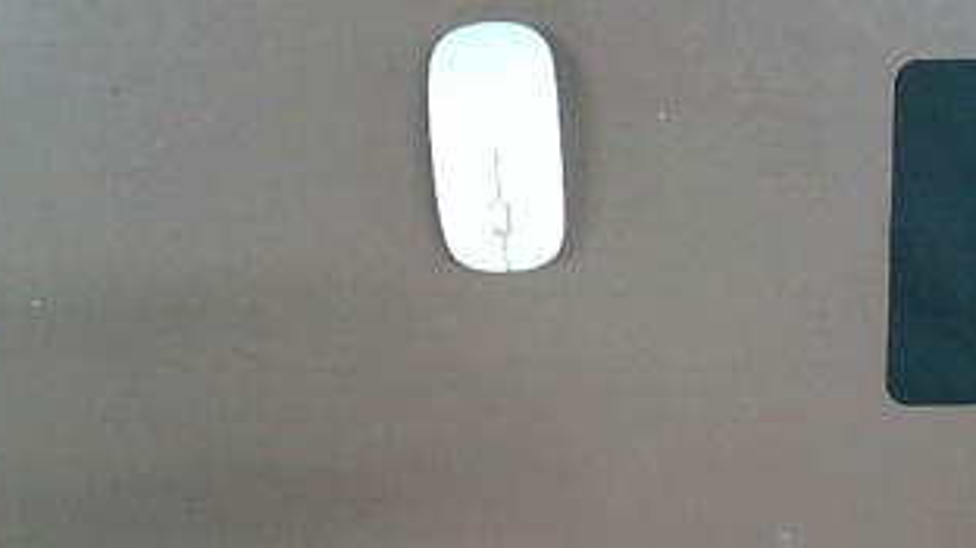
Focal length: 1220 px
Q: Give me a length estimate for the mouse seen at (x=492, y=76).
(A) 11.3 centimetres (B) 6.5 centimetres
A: (A) 11.3 centimetres
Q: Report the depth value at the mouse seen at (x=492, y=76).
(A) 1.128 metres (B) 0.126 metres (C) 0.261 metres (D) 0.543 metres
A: (D) 0.543 metres
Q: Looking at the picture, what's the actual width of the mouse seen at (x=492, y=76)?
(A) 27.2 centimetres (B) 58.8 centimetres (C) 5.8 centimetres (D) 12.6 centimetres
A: (C) 5.8 centimetres
